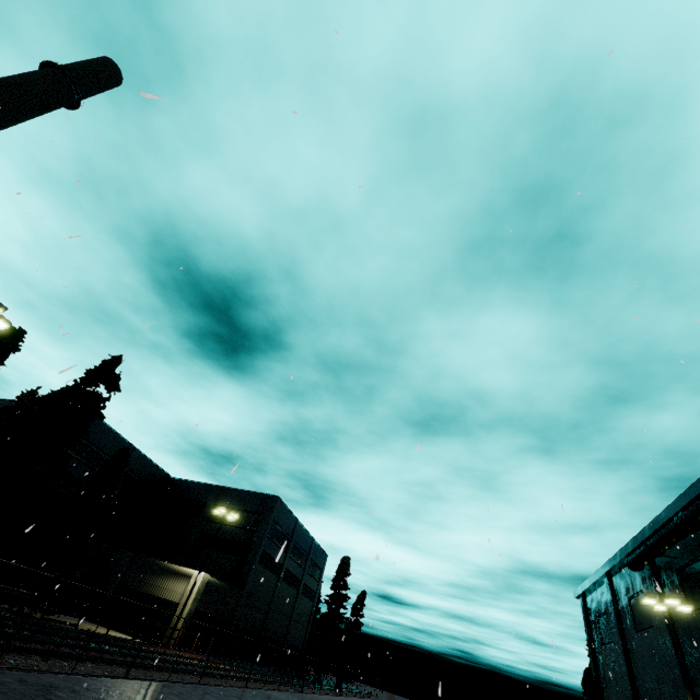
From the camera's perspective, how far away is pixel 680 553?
25.1 meters

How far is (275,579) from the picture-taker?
140ft

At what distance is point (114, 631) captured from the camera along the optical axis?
28.0m

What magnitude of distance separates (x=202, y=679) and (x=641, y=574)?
115ft

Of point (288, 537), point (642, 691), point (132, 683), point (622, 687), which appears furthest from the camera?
point (288, 537)

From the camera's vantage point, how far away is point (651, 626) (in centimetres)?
2872

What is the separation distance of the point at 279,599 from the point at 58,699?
4283 cm

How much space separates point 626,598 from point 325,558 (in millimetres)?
41183

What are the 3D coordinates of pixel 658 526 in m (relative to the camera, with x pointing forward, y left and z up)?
(26.08, -23.02, -13.16)

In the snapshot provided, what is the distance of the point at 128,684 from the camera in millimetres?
11641

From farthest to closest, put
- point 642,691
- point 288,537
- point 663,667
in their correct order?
point 288,537 → point 642,691 → point 663,667

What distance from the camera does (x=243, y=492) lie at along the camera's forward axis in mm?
43844

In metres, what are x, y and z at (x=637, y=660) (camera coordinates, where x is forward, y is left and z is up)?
(30.56, -25.07, -27.08)

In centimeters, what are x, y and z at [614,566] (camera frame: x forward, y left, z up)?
(3344, -2523, -2064)

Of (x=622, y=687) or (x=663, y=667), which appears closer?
(x=663, y=667)

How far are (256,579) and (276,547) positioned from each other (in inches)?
174

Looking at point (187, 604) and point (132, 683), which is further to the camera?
point (187, 604)

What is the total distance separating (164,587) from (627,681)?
137 ft

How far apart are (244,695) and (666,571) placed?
30.9m

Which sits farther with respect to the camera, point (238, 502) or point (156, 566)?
point (238, 502)

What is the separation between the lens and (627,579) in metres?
32.8

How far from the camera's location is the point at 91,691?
947 centimetres

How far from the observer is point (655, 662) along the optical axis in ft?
91.1
